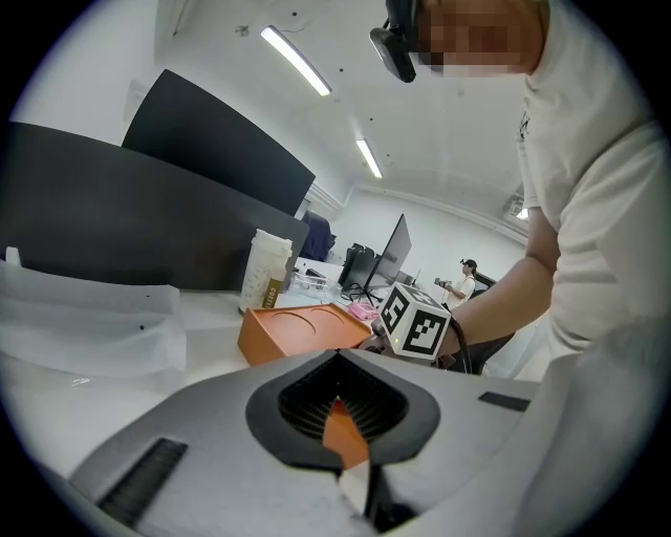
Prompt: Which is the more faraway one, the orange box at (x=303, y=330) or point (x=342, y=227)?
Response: Point (x=342, y=227).

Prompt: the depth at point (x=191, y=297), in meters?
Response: 0.279m.

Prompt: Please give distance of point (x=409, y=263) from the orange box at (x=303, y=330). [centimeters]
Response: 387.9cm.

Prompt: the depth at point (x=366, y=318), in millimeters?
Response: 643mm.

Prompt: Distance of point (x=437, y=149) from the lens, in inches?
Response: 92.2in.

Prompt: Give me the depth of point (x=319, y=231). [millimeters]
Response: 1590mm.

